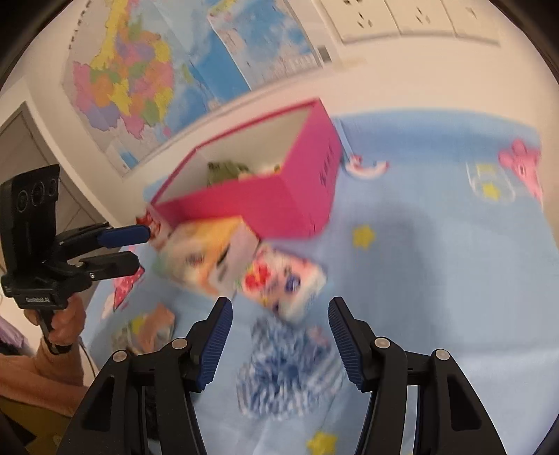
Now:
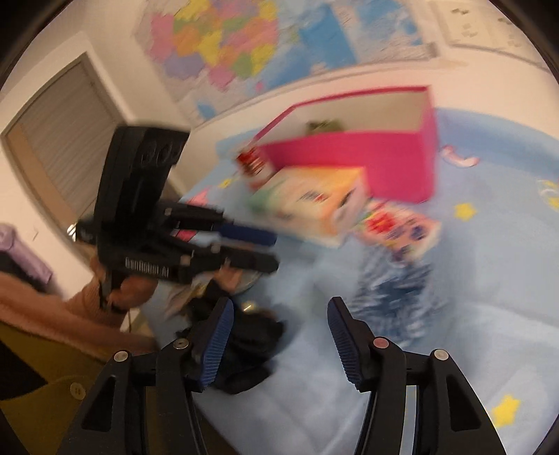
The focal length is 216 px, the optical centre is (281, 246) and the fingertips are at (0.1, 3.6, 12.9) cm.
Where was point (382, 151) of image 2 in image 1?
[251, 199]
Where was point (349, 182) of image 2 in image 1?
[223, 239]
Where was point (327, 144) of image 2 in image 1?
[210, 195]
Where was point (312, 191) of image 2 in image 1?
[192, 254]
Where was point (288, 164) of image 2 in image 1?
[183, 220]
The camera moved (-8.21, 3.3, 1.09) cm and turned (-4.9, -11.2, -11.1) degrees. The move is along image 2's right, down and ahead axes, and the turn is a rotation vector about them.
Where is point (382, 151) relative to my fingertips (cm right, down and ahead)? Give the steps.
Match in image 1: (251, 199)
Lens distortion: too large to triangulate
Estimated depth: about 19.0 cm
Right of the camera: about 10.5 cm
Down from the camera: about -9.8 cm
From the fingertips = (right, down, depth) - fingertips = (10.5, -9.8, 19.0) - (0.1, 3.6, 12.9) = (10.4, -13.4, 6.1) cm
Would the fingertips close on that exact spot? no
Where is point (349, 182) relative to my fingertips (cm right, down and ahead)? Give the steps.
Match in image 1: (223, 239)
Lens distortion: small
Corrected for the turn = (223, 239) rotated by (4.9, 11.2, 11.1) degrees = (270, 214)
Shift in x = 270 - 349 = -79 px
Pixels from centre = 270 - 281 = -11 px
Depth = (focal length * move right - pixels from centre * move ahead) / shift = (216 * (-8.21) - (-11) * 1.09) / (-79) = (-1773.36 - (-11.99)) / (-79) = -1761.37 / (-79) = 22.3 cm
Right of the camera: about 7.6 cm
Down from the camera: about -7.1 cm
From the fingertips = (right, down, depth) - fingertips = (7.6, -7.1, 22.3) - (0.1, 3.6, 12.9) = (7.5, -10.7, 9.4) cm
Would the fingertips close on that exact spot? no
